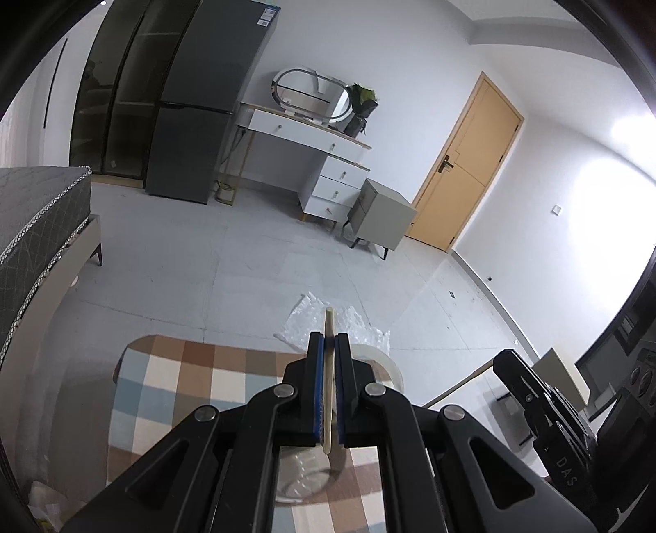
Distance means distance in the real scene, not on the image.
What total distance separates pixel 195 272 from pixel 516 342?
2.731 metres

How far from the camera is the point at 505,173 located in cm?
234.9

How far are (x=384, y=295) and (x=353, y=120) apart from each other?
4.541 ft

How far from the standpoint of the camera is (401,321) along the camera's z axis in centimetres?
142.9

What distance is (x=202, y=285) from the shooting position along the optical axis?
39.99 inches

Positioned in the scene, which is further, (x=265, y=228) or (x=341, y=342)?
(x=265, y=228)

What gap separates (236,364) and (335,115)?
197.4 centimetres

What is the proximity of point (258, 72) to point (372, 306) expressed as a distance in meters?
1.894

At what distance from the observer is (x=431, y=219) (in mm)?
2695

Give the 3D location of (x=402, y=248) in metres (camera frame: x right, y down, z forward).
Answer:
(0.747, -0.309, 2.421)

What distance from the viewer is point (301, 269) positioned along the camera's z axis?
4.661ft

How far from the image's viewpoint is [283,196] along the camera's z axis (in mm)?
2144

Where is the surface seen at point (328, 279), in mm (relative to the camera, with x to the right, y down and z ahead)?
(7, -5, 1461)

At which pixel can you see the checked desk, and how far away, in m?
(173,394), 0.338 m

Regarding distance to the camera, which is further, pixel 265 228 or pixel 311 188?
pixel 311 188

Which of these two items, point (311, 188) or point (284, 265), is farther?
point (311, 188)

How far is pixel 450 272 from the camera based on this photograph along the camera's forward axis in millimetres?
2536

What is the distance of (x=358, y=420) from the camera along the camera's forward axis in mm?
66
